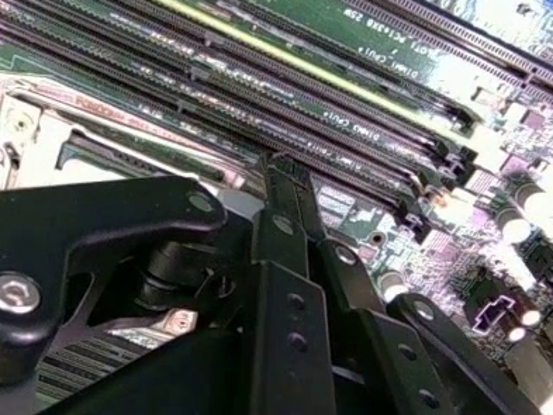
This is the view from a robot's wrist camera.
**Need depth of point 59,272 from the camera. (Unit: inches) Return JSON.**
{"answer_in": 3}

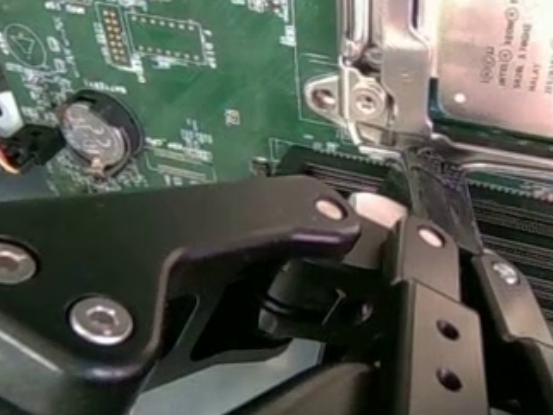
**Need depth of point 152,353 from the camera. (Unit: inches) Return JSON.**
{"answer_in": 3}

